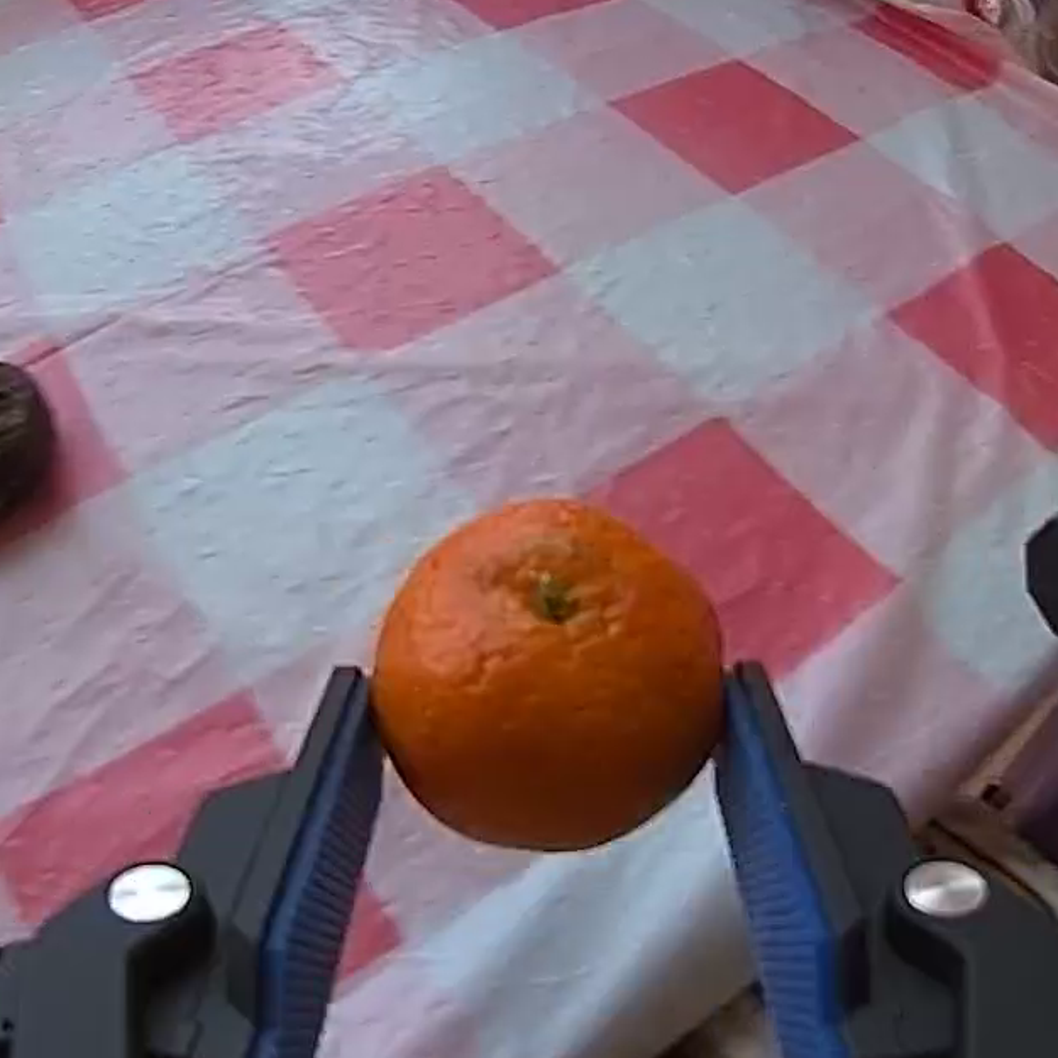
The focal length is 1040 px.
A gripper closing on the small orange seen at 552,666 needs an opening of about 3.7 centimeters.
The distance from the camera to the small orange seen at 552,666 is 10.2 centimeters.
